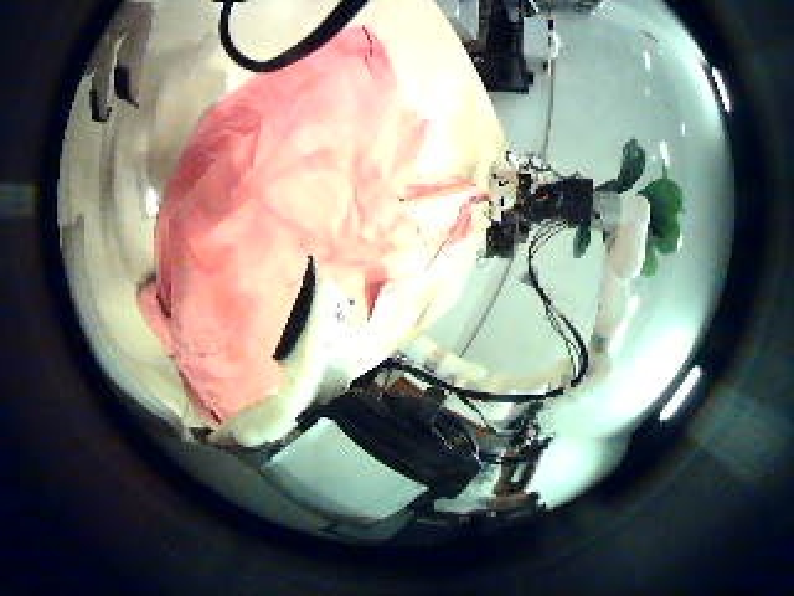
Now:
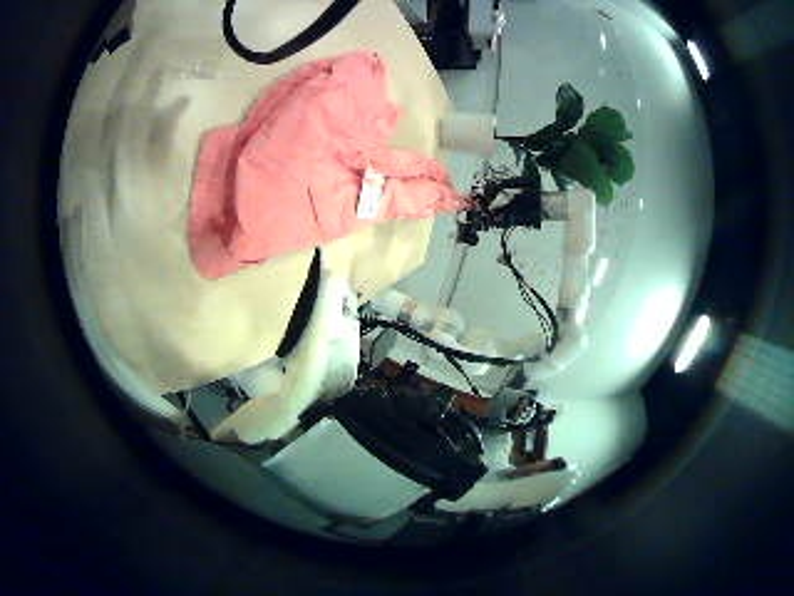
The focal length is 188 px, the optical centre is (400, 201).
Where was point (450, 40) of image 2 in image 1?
[502, 61]
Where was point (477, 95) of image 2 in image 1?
[530, 121]
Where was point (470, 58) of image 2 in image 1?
[522, 80]
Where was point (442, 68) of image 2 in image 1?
[493, 90]
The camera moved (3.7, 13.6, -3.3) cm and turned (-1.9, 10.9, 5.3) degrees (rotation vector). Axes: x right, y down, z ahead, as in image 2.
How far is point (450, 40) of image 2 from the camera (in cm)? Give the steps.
In image 1: (502, 61)
Lens distortion: too large to triangulate
Depth by eye ≈ 98.8 cm
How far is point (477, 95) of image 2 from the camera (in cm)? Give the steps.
In image 1: (530, 121)
Lens distortion: too large to triangulate
Depth by eye ≈ 121.2 cm
